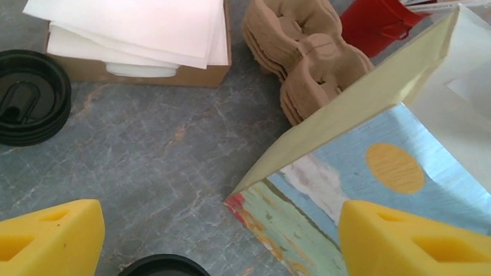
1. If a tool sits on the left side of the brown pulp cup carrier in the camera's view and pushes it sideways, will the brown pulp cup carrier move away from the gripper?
Yes
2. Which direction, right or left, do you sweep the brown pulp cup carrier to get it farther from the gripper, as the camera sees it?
Right
